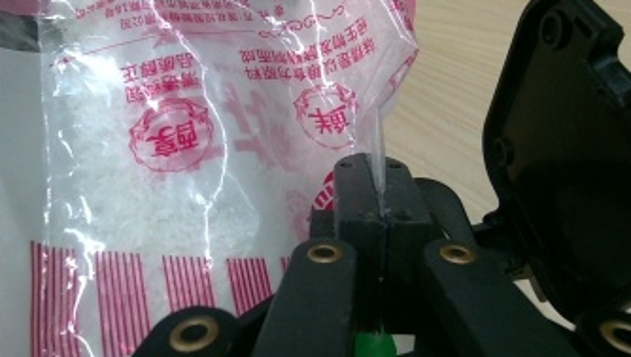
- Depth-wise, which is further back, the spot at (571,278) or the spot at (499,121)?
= spot at (499,121)
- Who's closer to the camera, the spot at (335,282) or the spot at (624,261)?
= spot at (335,282)
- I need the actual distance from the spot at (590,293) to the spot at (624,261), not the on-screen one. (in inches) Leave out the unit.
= 0.4
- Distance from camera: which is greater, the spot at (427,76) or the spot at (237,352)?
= spot at (427,76)
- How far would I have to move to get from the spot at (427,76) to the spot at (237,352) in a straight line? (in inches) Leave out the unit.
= 11.4
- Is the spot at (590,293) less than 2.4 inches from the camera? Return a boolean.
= False
